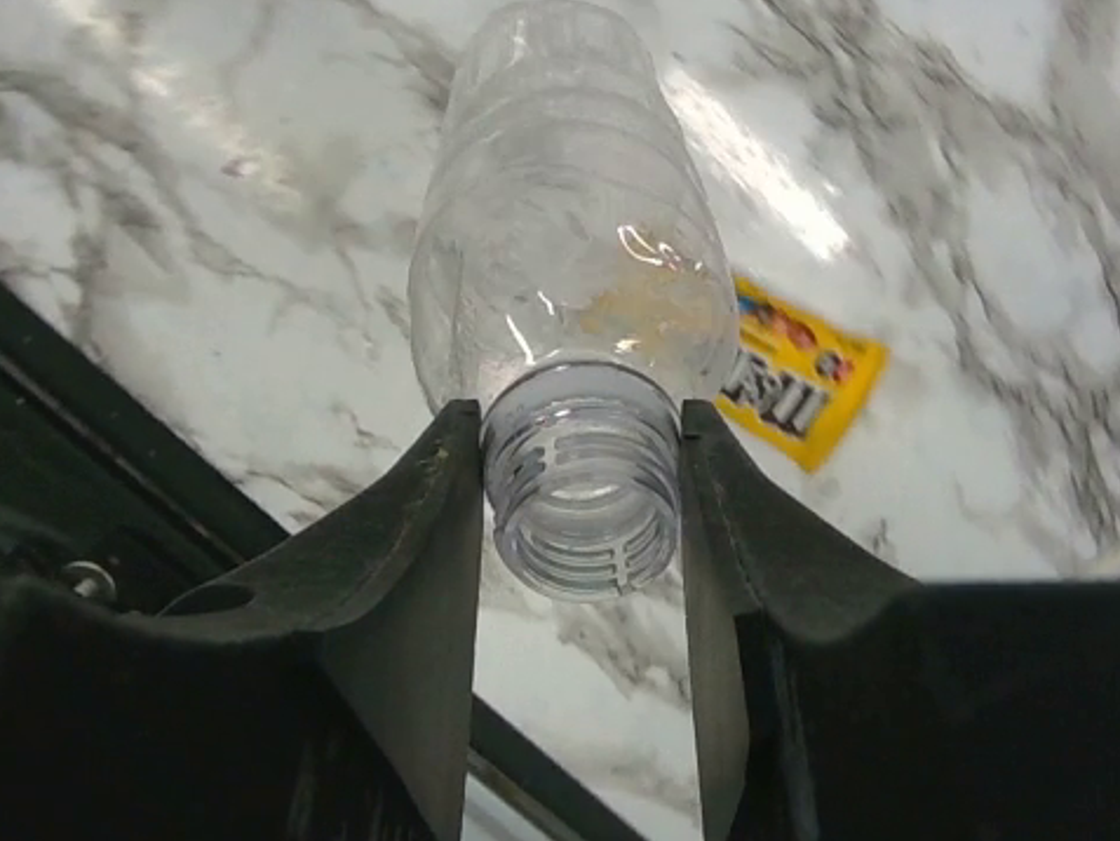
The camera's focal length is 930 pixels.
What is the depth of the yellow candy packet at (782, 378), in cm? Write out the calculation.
Real size ≈ 5.9 cm
Edge pixels: (755, 436), (813, 315)
Size in the image = √((813 − 755)² + (436 − 315)²) = 134 px
Distance from the camera = focal length × real size / size in the image = 930 × 5.9 / 134 = 40.9 cm
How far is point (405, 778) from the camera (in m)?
0.09
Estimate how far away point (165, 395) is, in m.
0.41
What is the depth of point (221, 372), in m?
0.41
